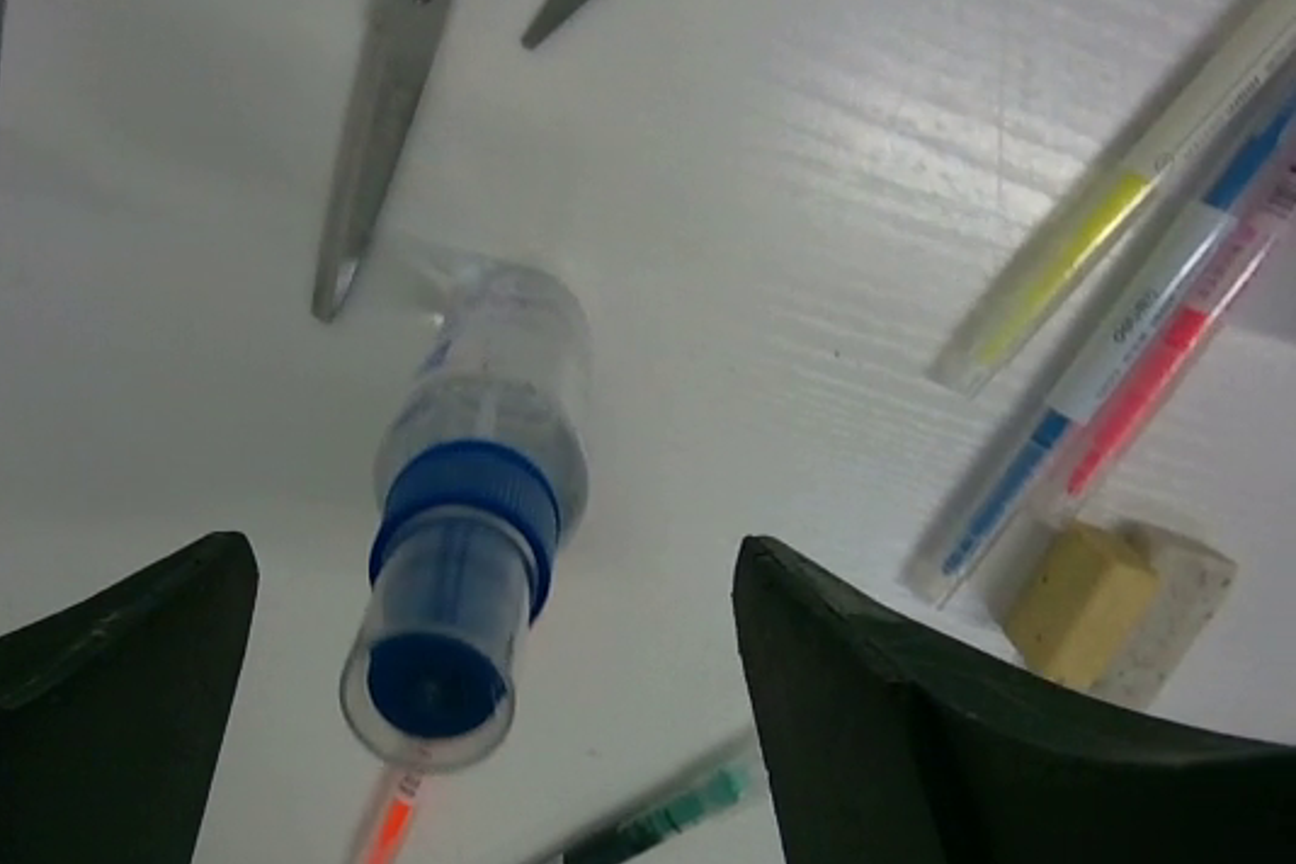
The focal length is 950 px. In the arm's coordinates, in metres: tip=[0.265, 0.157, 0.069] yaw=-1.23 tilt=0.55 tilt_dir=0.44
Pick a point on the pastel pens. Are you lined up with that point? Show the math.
Pastel pens: pixel (1154, 314)
Spot straight below the gripper: (488, 553)
Error right in the image ≈ 0.132 m
Error up in the image ≈ 0.025 m
Image right, in the arm's axes = (cos(yaw), sin(yaw)) = (cos(-1.23), sin(-1.23)) = (0.334, -0.942)
Image up, in the arm's axes = (-sin(yaw), cos(yaw)) = (0.942, 0.334)
Move = error right × image right + error up × image up = 0.132 × (0.334, -0.942) + 0.025 × (0.942, 0.334) = (0.068, -0.116) m
Target = tip + move = (0.265, 0.157) + (0.068, -0.116) = (0.333, 0.041) m
Distance to move = √(0.068² + (-0.116)²) = 0.134 m
Lined up (within 0.02 m)? 0.134 ≥ 0.02, so no
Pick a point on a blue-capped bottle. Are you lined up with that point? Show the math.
Blue-capped bottle: pixel (479, 462)
Spot straight below the gripper: (488, 553)
Error right in the image ≈ 0.001 m
Error up in the image ≈ 0.024 m
Image right, in the arm's axes = (cos(yaw), sin(yaw)) = (cos(-1.23), sin(-1.23)) = (0.334, -0.942)
Image up, in the arm's axes = (-sin(yaw), cos(yaw)) = (0.942, 0.334)
Move = error right × image right + error up × image up = 0.001 × (0.334, -0.942) + 0.024 × (0.942, 0.334) = (0.023, 0.007) m
Target = tip + move = (0.265, 0.157) + (0.023, 0.007) = (0.288, 0.164) m
Distance to move = √(0.023² + 0.007²) = 0.024 m
Lined up (within 0.02 m)? 0.024 ≥ 0.02, so no
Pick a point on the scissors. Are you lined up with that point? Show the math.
Scissors: pixel (379, 98)
Spot straight below the gripper: (488, 553)
Error right in the image ≈ -0.029 m
Error up in the image ≈ 0.069 m
Image right, in the arm's axes = (cos(yaw), sin(yaw)) = (cos(-1.23), sin(-1.23)) = (0.334, -0.942)
Image up, in the arm's axes = (-sin(yaw), cos(yaw)) = (0.942, 0.334)
Move = error right × image right + error up × image up = -0.029 × (0.334, -0.942) + 0.069 × (0.942, 0.334) = (0.055, 0.050) m
Target = tip + move = (0.265, 0.157) + (0.055, 0.050) = (0.320, 0.207) m
Distance to move = √(0.055² + 0.050²) = 0.074 m
Lined up (within 0.02 m)? 0.074 ≥ 0.02, so no
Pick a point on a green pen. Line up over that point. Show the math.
Green pen: pixel (610, 845)
Spot straight below the gripper: (488, 553)
Error right in the image ≈ 0.023 m
Error up in the image ≈ -0.122 m
Image right, in the arm's axes = (cos(yaw), sin(yaw)) = (cos(-1.23), sin(-1.23)) = (0.334, -0.942)
Image up, in the arm's axes = (-sin(yaw), cos(yaw)) = (0.942, 0.334)
Move = error right × image right + error up × image up = 0.023 × (0.334, -0.942) + (-0.122) × (0.942, 0.334) = (-0.107, -0.062) m
Target = tip + move = (0.265, 0.157) + (-0.107, -0.062) = (0.158, 0.095) m
Distance to move = √((-0.107)² + (-0.062)²) = 0.124 m
Lined up already (within 0.02 m)? 0.124 ≥ 0.02, so no
